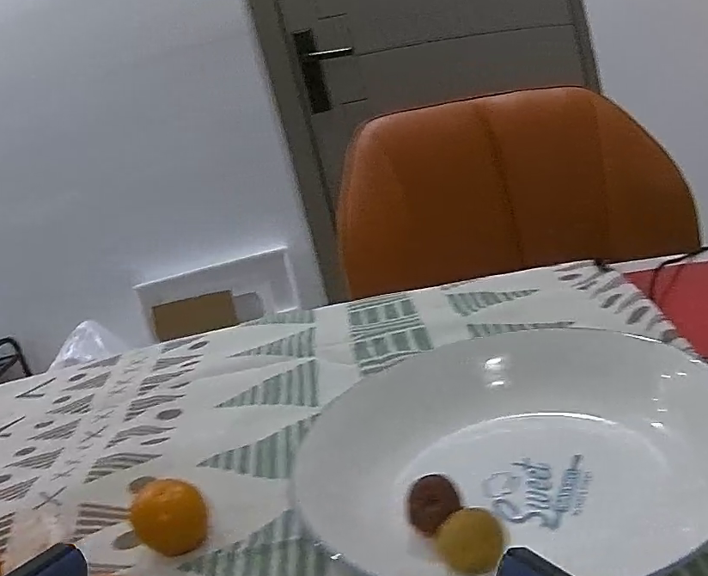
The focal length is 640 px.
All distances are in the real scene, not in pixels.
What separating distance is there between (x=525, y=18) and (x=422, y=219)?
113.6 centimetres

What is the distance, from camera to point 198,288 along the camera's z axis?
1.806 meters

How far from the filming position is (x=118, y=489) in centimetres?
35.0

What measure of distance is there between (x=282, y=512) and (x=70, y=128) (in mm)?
1713

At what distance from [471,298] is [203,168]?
1.362 metres

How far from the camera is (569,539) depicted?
0.239 metres

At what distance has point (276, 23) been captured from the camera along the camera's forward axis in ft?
5.379

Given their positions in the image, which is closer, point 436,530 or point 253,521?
point 436,530

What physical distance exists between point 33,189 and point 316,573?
1.822 metres

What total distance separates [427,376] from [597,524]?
0.132 meters

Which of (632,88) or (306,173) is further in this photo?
(306,173)

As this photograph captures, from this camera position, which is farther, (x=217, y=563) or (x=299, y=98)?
(x=299, y=98)

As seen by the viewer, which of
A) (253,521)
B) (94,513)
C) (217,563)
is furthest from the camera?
(94,513)

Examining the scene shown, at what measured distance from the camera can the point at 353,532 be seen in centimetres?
25.1

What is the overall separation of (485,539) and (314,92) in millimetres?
1604

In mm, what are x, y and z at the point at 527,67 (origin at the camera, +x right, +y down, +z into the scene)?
(481, -619, 1664)

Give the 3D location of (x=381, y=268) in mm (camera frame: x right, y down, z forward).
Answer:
(33, -23, 757)

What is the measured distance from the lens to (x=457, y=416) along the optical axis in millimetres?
335

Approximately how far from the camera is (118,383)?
530 millimetres

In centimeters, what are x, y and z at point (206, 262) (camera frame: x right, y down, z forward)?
(-42.1, -7.9, 182.3)

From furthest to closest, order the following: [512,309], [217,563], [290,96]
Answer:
1. [290,96]
2. [512,309]
3. [217,563]

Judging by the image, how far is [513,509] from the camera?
26.6 centimetres

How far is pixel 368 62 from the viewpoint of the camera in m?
1.670
